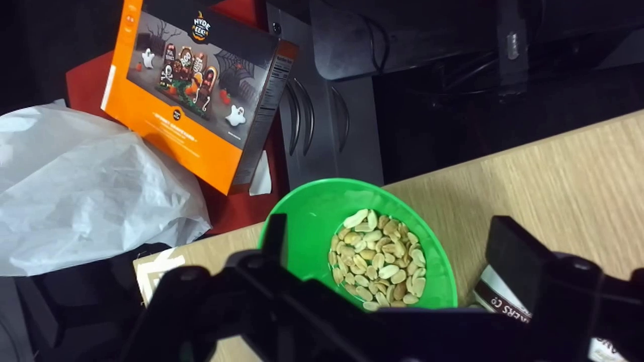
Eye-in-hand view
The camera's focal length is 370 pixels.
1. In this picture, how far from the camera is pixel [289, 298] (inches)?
Approximately 4 in.
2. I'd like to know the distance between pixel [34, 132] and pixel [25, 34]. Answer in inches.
Approximately 84 in.
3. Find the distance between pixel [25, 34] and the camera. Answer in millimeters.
Approximately 2203 mm.
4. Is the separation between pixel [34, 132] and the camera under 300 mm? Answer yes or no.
No.
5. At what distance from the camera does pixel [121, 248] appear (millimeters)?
Approximately 613 mm.
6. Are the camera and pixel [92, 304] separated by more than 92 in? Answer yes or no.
No.
